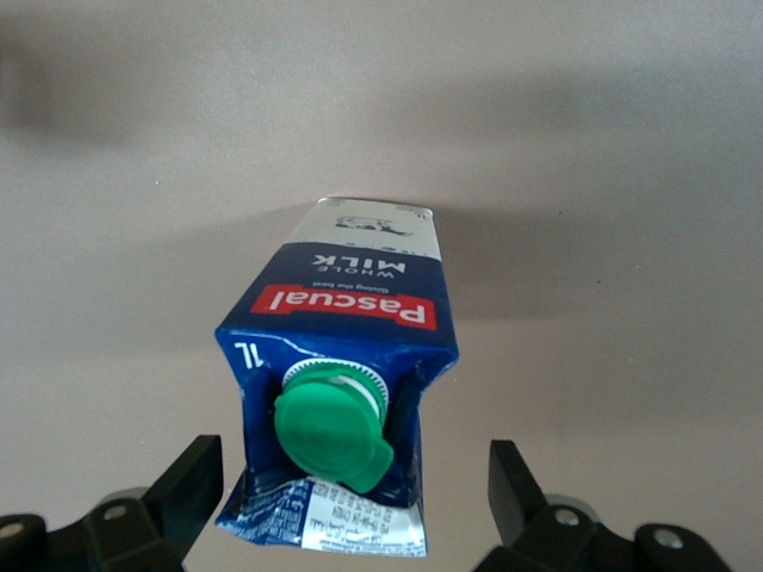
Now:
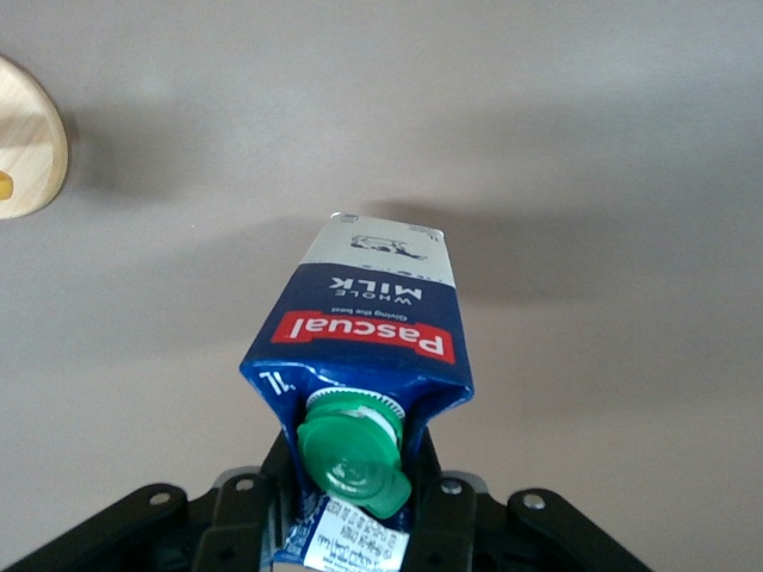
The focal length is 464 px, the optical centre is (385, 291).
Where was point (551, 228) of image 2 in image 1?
[612, 202]
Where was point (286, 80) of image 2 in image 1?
out of view
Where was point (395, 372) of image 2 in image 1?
moved
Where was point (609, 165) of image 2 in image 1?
[697, 122]
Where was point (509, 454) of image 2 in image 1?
[535, 472]
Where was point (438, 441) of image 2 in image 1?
[451, 454]
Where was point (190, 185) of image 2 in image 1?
[151, 128]
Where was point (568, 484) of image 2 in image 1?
[600, 507]
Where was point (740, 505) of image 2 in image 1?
out of view
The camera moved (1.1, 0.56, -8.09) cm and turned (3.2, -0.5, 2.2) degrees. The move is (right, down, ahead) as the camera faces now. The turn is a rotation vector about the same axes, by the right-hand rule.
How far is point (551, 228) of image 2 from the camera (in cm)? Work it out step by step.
Match in image 1: (612, 202)
Lens distortion: small
Without the rotation = (612, 202) rotated by (-3.2, 0.5, -2.2) degrees = (612, 220)
Disparity in x = 612 - 551 = 61 px
Pixels from centre = 612 - 385 = 227 px
Depth = (focal length · move right - pixels from centre · move ahead) / disparity = (464 · 1.1 - 227 · (-8.09)) / 61 = (510.4 - (-1836.43)) / 61 = 2346.83 / 61 = 38.5 cm
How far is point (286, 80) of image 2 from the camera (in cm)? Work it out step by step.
Match in image 1: out of view, so can't triangulate
Estimated depth ≈ 35.1 cm
